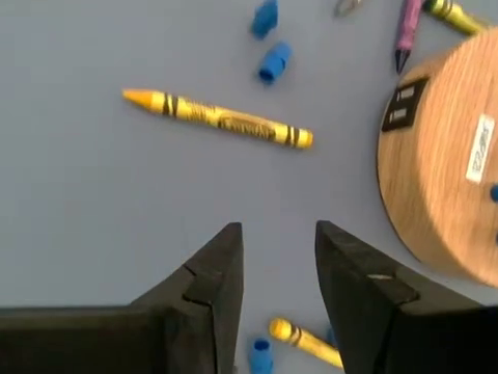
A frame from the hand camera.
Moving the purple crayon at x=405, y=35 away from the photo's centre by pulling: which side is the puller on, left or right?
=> right
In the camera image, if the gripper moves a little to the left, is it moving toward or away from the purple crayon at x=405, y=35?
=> away from
